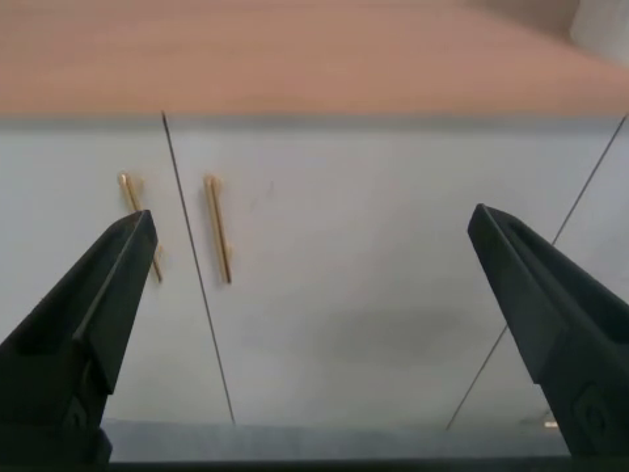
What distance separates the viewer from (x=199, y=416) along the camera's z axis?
2.760 ft

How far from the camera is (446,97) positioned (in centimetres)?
36.2

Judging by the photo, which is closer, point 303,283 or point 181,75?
point 181,75

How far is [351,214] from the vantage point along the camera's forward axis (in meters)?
0.457

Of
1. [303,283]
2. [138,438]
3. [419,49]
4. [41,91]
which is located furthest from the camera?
[138,438]

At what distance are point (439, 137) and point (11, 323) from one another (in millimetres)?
651

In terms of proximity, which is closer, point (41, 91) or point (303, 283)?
point (41, 91)

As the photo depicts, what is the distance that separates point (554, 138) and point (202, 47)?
0.352 metres

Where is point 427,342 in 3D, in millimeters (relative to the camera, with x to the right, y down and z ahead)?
(165, 158, 639)

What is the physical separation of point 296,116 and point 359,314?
1.021ft

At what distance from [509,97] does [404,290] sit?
26.5 centimetres

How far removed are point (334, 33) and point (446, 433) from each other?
862 mm

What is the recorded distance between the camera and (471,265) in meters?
0.517

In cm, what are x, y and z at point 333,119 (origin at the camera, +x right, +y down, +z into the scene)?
(1.5, -10.1, 37.4)

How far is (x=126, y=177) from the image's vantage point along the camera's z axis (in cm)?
40.2

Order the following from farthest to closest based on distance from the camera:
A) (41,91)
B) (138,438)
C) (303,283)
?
(138,438) > (303,283) > (41,91)

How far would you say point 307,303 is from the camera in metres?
0.570

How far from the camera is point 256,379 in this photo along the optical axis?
72.7 cm

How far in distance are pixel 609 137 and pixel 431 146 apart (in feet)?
0.519

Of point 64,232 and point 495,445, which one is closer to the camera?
point 64,232

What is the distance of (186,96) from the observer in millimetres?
352

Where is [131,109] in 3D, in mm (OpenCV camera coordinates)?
(-157, -109, 356)

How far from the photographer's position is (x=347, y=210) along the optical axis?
45.2cm
